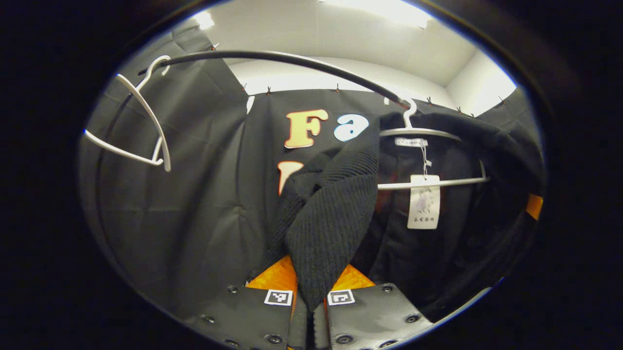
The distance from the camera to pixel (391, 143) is 22 cm.
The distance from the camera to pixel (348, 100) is 96 cm.
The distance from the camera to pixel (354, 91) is 98 cm.
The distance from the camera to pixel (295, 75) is 126 cm.
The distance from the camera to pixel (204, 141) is 68 cm.
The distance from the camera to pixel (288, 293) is 7 cm.
